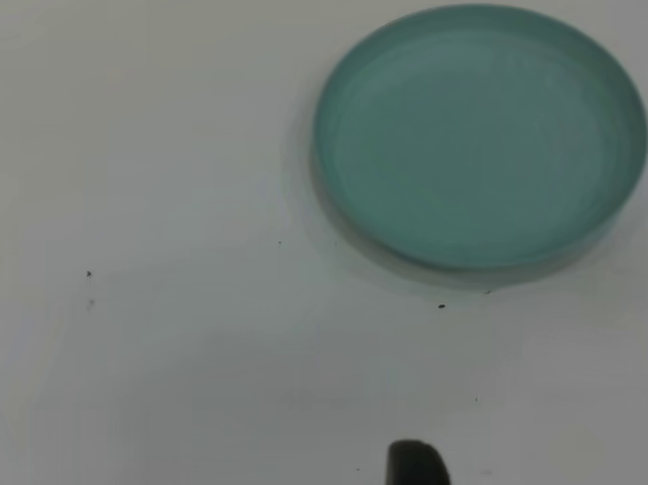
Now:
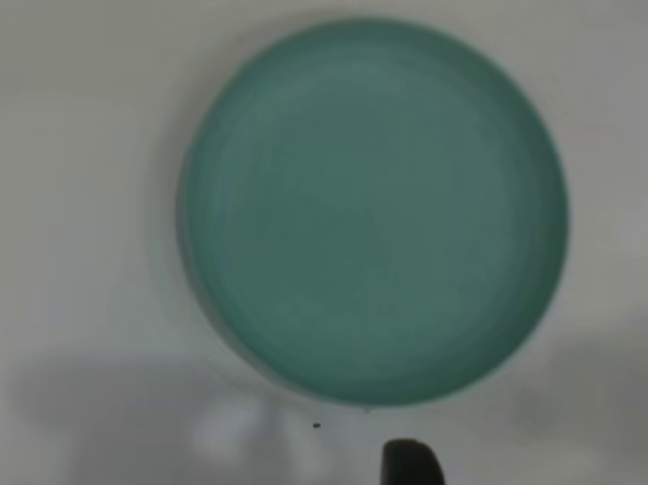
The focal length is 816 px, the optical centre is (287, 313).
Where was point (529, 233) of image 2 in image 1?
[612, 144]
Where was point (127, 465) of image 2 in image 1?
[276, 343]
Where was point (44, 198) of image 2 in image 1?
[207, 162]
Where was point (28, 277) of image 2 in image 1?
[195, 214]
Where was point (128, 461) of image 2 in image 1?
[277, 340]
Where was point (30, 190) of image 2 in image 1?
[196, 158]
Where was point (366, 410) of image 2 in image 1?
[484, 291]
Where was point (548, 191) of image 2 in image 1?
[623, 112]
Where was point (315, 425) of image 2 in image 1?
[441, 306]
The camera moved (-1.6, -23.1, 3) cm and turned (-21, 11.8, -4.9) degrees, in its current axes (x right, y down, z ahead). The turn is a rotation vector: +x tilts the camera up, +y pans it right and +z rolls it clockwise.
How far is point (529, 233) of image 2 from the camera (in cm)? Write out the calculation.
Same point in image 1: (612, 144)
Lens distortion: small
Without the rotation = (612, 144) rotated by (21, -11.8, 4.9) degrees = (489, -161)
Disparity in y = -161 − 233 = -394 px
Pixels from centre = -161 − 313 = -474 px
Depth = (focal length × move down − pixels from centre × move ahead) / disparity = (816 × (-23.1) − (-474) × 3) / (-394) = (-18849.6 − (-1422)) / (-394) = -17427.6 / (-394) = 44.2 cm
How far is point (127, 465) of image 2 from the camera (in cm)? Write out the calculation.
Same point in image 1: (276, 343)
Lens distortion: small
Without the rotation = (276, 343) rotated by (21, -11.8, 4.9) degrees = (109, 21)
Disparity in y = 21 − 465 = -444 px
Pixels from centre = 21 − 313 = -292 px
Depth = (focal length × move down − pixels from centre × move ahead) / disparity = (816 × (-23.1) − (-292) × 3) / (-444) = (-18849.6 − (-876)) / (-444) = -17973.6 / (-444) = 40.5 cm
